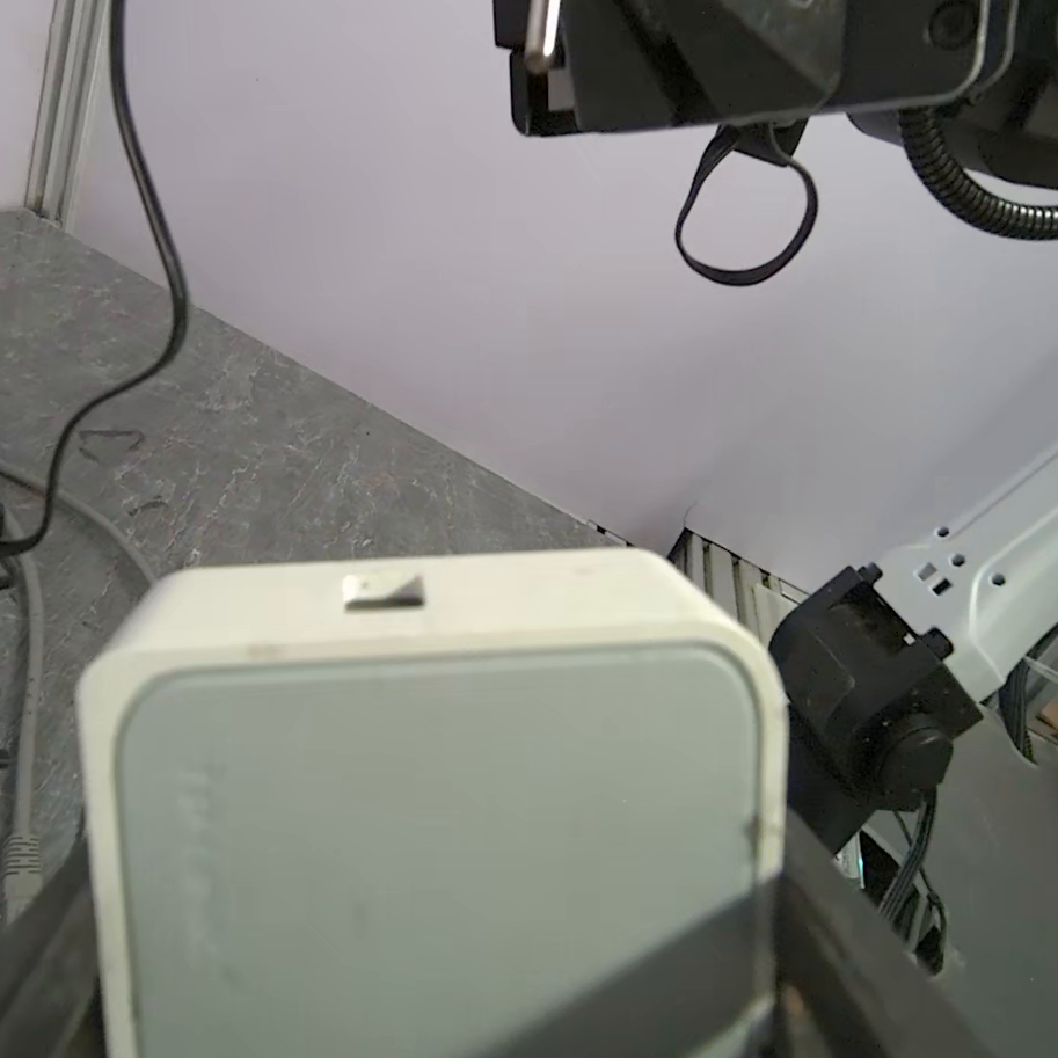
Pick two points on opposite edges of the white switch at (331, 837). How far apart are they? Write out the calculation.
Physical span: about 6.9 cm
Endpoints: (87, 837), (783, 837)
Span in the image = 783 - 87 = 696 px
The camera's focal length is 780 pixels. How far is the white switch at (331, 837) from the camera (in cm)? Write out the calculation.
Depth = focal length * physical span / span in the image = 780 * 6.9 / 696 = 7.7 cm
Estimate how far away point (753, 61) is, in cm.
13.4
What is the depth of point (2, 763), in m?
0.315
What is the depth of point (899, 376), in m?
0.666
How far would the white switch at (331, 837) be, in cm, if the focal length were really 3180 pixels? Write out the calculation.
Depth = focal length * physical span / span in the image = 3180 * 6.9 / 696 = 31.5 cm
